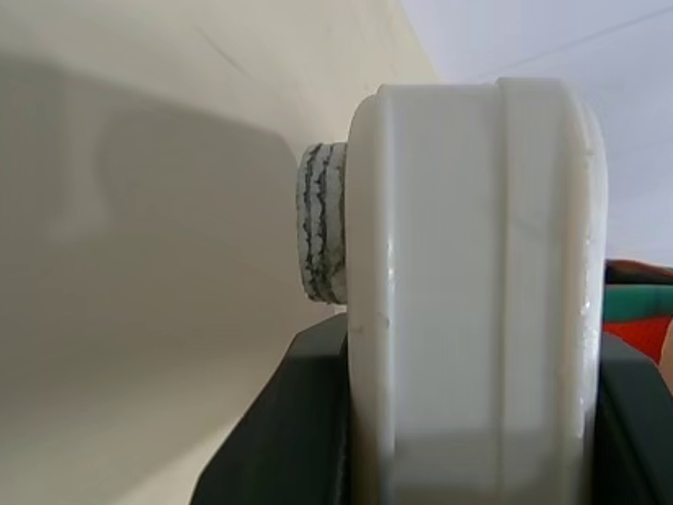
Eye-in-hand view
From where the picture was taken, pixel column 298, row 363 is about 7.5 centimeters away.
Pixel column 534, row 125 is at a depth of 6.7 centimeters.
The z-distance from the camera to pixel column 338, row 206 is 7.8 centimeters.
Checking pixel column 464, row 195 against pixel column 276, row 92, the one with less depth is pixel column 464, row 195.
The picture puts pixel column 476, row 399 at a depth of 6.5 centimeters.
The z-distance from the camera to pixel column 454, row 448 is 6.5 centimeters.
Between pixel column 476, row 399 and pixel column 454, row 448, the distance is 0.6 centimeters.
